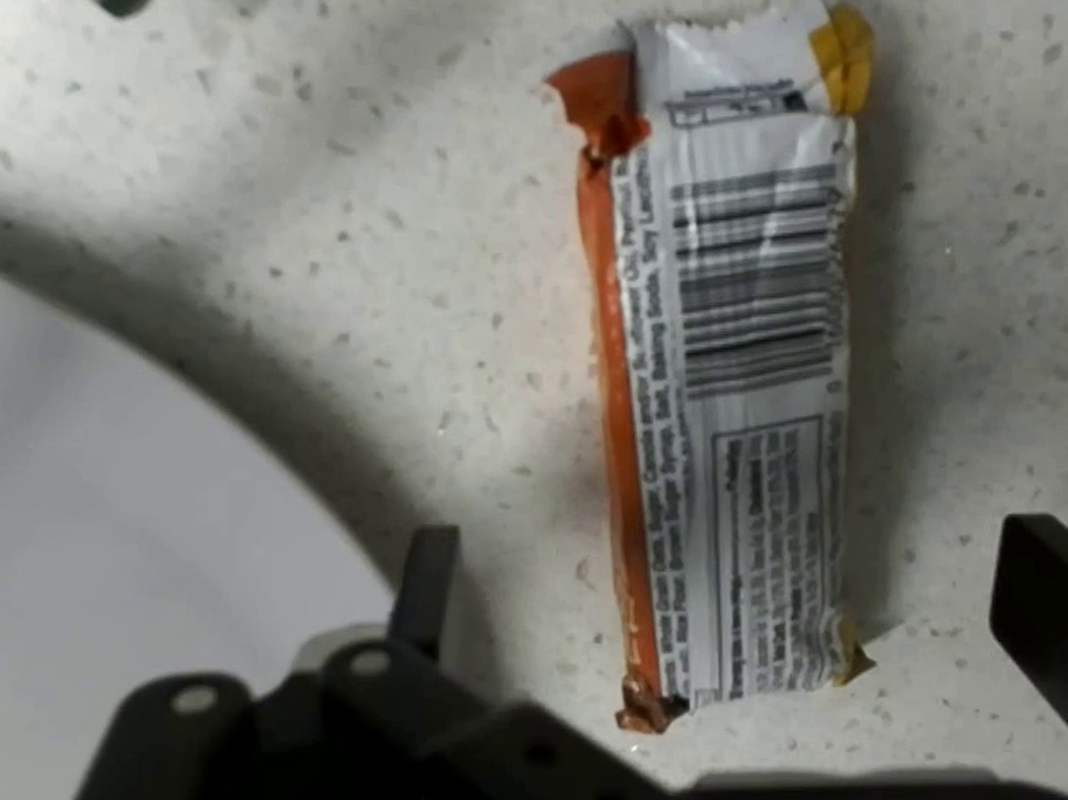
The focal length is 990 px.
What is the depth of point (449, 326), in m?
0.170
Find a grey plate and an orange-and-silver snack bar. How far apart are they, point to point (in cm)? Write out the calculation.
Grey plate: pixel (4, 553), depth ≈ 17.8 cm
Orange-and-silver snack bar: pixel (731, 378), depth ≈ 14.9 cm
Difference across the image ≈ 12.9 cm
Depth difference = 17.8 − 14.9 = 2.9 cm
Distance = √(difference across the image² + depth difference²) = √(12.9² + 2.9²) = 13.2 cm
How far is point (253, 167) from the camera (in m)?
0.158
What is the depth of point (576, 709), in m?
0.203
